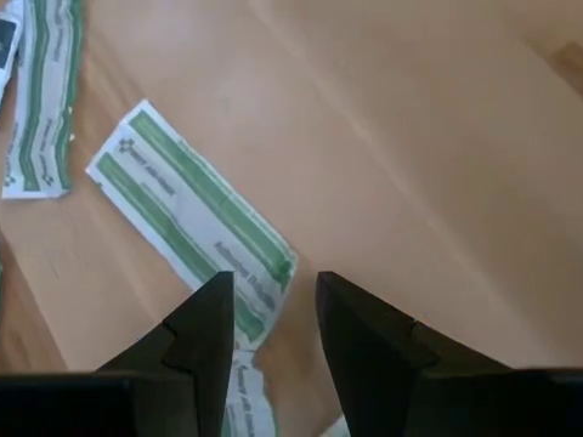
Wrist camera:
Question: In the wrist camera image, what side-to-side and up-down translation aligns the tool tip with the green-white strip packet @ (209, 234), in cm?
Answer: 2 cm to the left and 1 cm up

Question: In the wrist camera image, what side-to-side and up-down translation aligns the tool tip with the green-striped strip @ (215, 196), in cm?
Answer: 2 cm to the left and 2 cm up

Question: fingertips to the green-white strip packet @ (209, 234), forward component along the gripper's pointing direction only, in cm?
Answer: 2 cm

